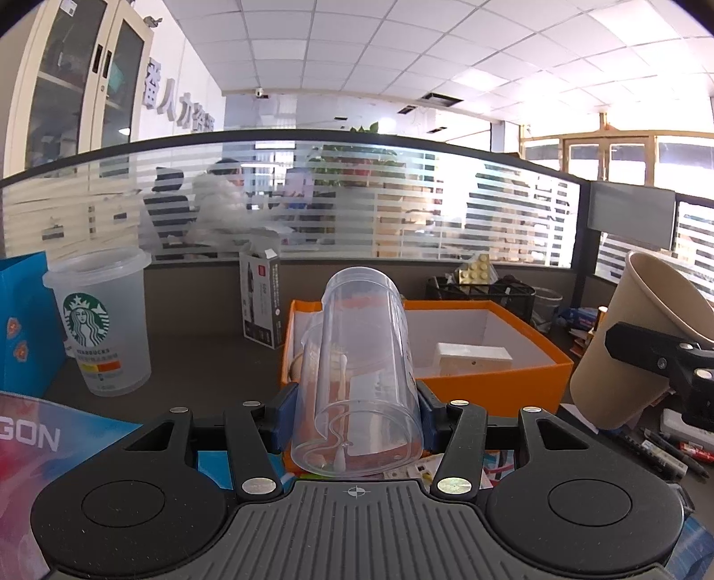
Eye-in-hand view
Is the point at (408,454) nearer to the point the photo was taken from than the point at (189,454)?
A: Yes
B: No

B

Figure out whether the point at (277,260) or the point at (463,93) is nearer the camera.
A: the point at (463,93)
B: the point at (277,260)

B

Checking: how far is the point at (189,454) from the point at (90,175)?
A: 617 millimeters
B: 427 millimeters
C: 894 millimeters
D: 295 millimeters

A

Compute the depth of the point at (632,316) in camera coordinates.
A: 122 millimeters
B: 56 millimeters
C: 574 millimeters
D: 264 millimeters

A

